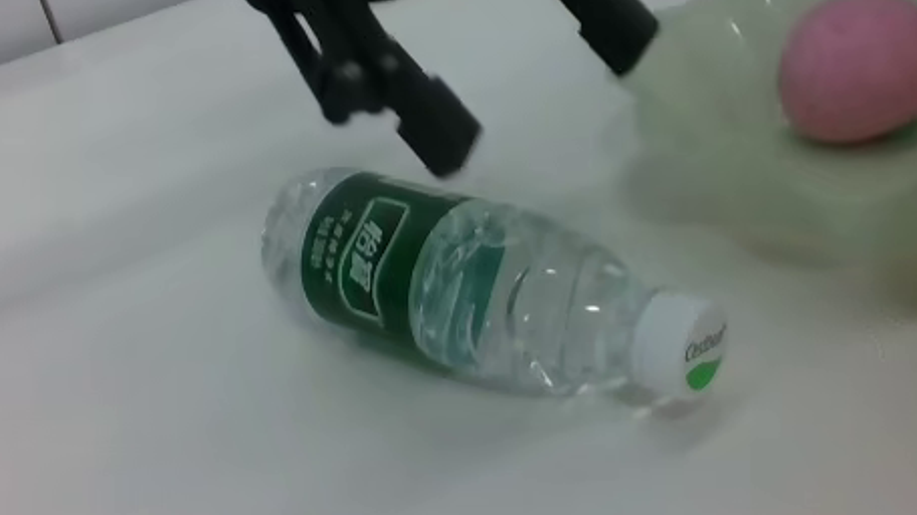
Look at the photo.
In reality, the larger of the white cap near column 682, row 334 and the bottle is the bottle.
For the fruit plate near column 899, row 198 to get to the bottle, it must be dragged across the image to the left.
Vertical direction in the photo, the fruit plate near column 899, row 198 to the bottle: down.
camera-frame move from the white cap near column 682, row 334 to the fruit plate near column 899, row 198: 72 millimeters right, 41 millimeters up and 25 millimeters forward
